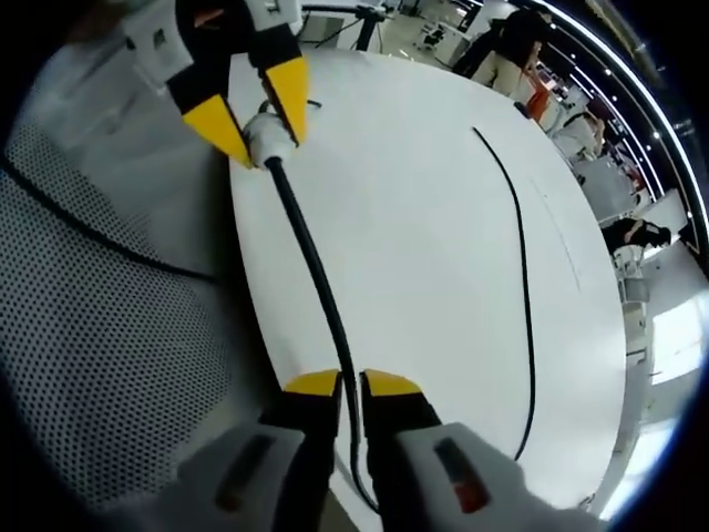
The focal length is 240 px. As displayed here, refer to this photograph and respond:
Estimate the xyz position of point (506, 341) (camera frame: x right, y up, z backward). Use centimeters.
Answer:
(18.2, -8.7, -22.8)

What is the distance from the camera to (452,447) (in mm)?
46

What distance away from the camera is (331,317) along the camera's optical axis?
0.355 ft

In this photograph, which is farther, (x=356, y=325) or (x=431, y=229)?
(x=431, y=229)

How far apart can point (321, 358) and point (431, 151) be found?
0.306 metres

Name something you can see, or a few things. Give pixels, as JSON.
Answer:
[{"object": "black cable", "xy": [317, 278]}]

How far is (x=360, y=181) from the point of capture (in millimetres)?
243

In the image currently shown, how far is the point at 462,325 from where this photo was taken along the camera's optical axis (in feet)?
0.718

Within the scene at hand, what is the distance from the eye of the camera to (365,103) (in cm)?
30.3

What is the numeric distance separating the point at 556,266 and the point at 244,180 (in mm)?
502

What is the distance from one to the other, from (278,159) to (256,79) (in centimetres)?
35.2

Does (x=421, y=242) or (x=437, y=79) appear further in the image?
(x=437, y=79)

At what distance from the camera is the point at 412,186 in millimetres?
261

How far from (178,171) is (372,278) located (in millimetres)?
244

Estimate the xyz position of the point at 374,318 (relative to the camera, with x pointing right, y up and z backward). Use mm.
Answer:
(17, -43, -198)

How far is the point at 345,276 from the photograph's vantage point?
204 millimetres

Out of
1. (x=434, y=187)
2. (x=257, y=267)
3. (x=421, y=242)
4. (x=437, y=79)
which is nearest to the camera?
(x=257, y=267)

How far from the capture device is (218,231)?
0.189 m
